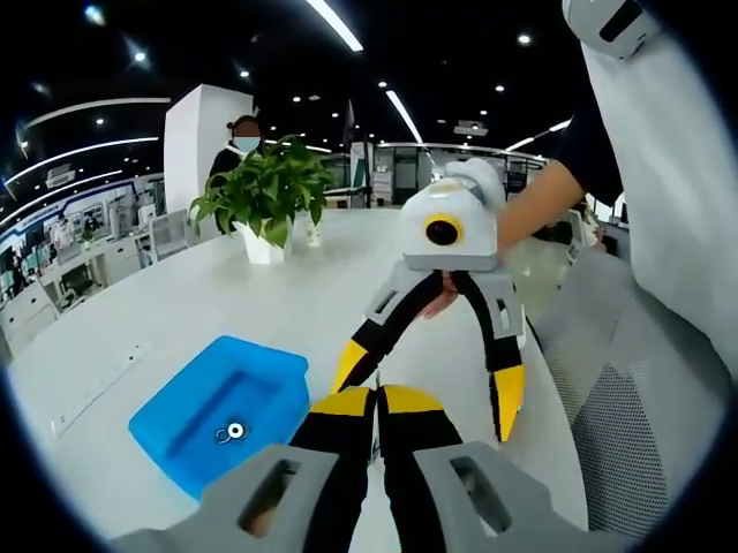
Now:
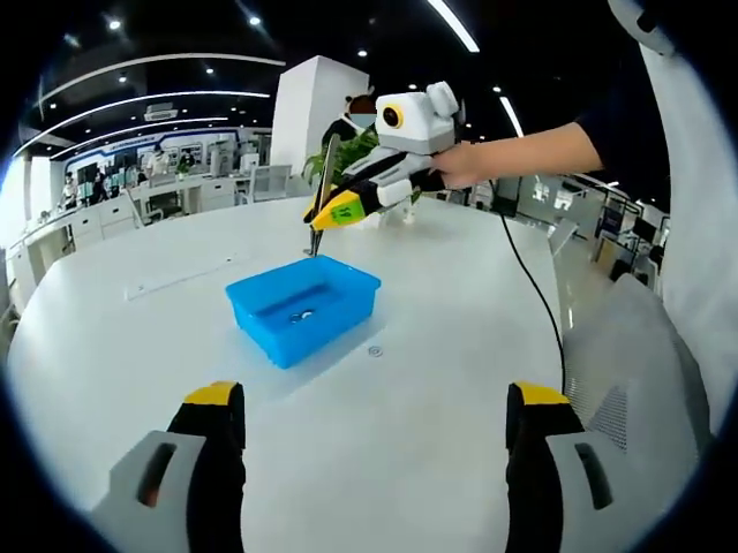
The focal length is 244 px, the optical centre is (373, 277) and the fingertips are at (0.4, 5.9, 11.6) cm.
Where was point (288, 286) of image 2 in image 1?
[200, 389]
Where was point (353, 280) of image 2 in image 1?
[274, 365]
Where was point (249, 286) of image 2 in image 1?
[154, 409]
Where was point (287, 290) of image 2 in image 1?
[201, 396]
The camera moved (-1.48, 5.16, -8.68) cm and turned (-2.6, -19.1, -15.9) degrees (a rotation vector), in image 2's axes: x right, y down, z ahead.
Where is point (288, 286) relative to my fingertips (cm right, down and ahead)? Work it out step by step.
Match in image 1: (200, 389)
Lens distortion: too large to triangulate
Depth by eye ≈ 33.1 cm
Right of the camera ≈ -12.0 cm
Down from the camera ≈ 1.2 cm
From the fingertips = (right, down, depth) − fingertips = (-12.0, 1.2, 33.1) − (0.4, 5.9, 11.6) = (-12.4, -4.7, 21.5) cm
Between the fingers? no
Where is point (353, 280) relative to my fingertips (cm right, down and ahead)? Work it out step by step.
Match in image 1: (274, 365)
Lens distortion: small
Corrected for the turn = (274, 365) rotated by (2.6, 19.1, 15.9) degrees = (344, 329)
Disparity in y = 329 − 280 = 49 px
Pixels from centre = 329 − 277 = 52 px
Depth = (focal length × move down − pixels from centre × move ahead) ÷ disparity = (244 × 5.16 − 52 × (-8.68)) ÷ 49 = (1259.04 − (-451.36)) ÷ 49 = 1710.4 ÷ 49 = 34.9 cm
Right of the camera = (x − centre x) × depth ÷ focal length = (353 − 373) × 34.9 ÷ 244 = -2.9 cm
Down from the camera = (y − centre y) × depth ÷ focal length = (280 − 277) × 34.9 ÷ 244 = 0.4 cm
From the fingertips = (right, down, depth) − fingertips = (-2.9, 0.4, 34.9) − (0.4, 5.9, 11.6) = (-3.3, -5.5, 23.3) cm
Between the fingers? no
